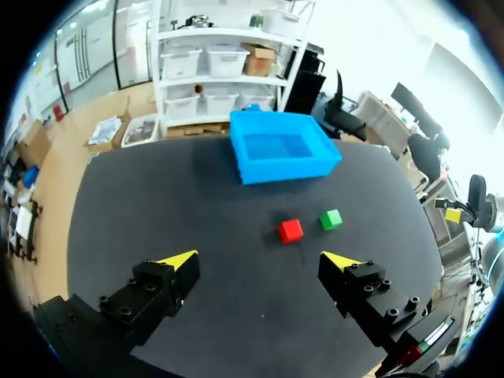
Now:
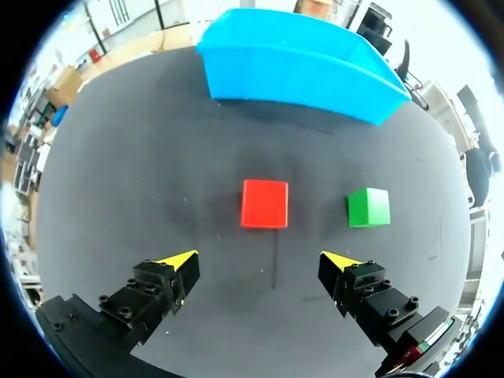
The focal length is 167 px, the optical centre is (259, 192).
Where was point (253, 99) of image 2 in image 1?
[263, 182]
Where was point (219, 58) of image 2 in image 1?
[253, 166]
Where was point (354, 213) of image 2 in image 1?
[325, 224]
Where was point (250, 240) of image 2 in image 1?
[287, 247]
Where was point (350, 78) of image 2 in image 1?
[310, 162]
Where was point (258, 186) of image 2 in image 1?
[288, 223]
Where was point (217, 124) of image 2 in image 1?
[252, 200]
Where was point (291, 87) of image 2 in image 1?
[282, 173]
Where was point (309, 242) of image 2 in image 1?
[310, 241]
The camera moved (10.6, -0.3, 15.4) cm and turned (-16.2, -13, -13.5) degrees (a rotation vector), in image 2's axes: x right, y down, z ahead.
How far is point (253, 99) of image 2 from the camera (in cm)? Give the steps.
Match in image 1: (263, 182)
Lens distortion: too large to triangulate
Depth by eye ~ 16.0 cm
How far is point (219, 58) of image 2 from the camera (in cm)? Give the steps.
Match in image 1: (253, 166)
Lens distortion: too large to triangulate
Depth by eye ~ 10.4 cm
